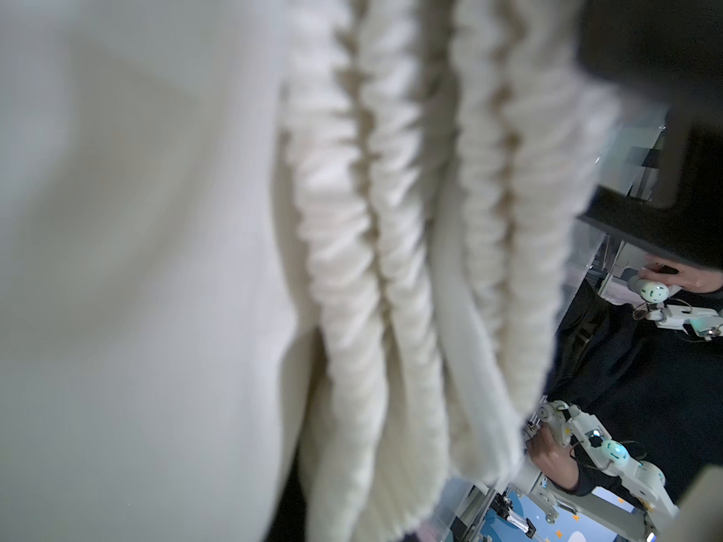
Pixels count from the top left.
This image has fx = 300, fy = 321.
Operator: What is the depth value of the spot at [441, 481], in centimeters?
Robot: approx. 6.9 centimeters
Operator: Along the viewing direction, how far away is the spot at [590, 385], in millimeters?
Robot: approx. 1071 millimeters
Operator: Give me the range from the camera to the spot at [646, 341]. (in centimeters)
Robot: approx. 108.1 centimeters
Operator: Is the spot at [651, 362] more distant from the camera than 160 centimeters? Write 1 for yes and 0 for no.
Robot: 0
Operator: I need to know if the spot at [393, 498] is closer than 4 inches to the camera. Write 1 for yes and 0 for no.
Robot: 1
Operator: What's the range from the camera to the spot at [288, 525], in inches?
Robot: approx. 2.6 inches
